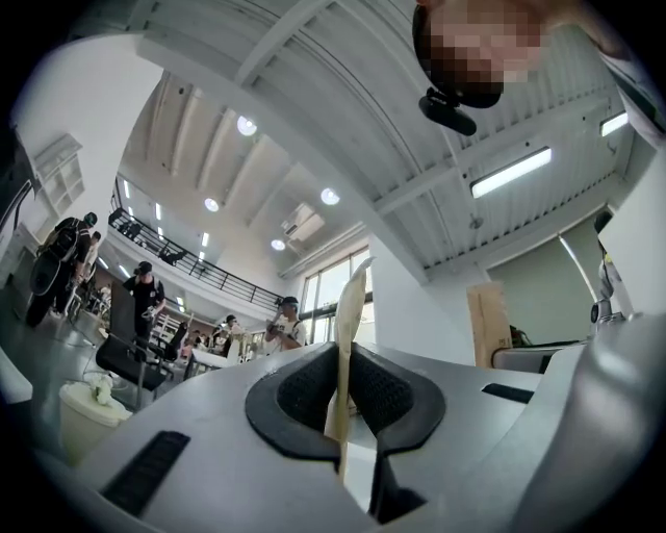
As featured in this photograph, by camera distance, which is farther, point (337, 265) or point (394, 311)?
point (337, 265)

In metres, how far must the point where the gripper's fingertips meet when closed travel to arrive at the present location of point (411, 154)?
1.850

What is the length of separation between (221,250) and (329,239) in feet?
13.965

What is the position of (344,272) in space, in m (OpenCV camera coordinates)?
(0.247, 0.199, 5.069)

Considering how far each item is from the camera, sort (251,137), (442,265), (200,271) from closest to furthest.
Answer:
(442,265), (251,137), (200,271)

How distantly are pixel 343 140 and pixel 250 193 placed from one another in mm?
5139

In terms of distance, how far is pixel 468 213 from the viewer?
1.794 m

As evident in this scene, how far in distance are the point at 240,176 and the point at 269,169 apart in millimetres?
1057

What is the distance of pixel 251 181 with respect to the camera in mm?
4670

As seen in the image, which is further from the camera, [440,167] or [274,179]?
[274,179]

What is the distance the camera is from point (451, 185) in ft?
5.004

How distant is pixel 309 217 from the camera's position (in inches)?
189.76

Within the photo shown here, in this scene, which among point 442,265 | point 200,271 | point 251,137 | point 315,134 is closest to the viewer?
point 315,134

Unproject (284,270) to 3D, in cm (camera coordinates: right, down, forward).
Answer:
(-227.8, 17.6, 661.2)

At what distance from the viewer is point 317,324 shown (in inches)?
185.91

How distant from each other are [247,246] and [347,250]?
4109mm

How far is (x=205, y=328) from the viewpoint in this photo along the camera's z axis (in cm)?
549.5

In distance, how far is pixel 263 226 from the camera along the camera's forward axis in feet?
19.667

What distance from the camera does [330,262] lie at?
5624mm

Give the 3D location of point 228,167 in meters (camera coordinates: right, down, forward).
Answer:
(-3.744, -3.412, 4.262)

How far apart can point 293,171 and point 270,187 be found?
46.37 inches

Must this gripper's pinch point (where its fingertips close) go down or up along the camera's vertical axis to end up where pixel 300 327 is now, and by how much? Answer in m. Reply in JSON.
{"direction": "down", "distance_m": 0.552}

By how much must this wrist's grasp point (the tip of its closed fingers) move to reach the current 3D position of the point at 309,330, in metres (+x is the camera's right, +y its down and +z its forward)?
(-0.886, 1.990, 4.633)

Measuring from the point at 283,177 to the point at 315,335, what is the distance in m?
5.065

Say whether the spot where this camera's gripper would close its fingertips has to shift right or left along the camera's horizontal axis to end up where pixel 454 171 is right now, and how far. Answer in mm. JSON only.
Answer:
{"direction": "right", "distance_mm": 1153}

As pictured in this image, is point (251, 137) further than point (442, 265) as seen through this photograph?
Yes

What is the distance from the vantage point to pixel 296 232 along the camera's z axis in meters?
5.295
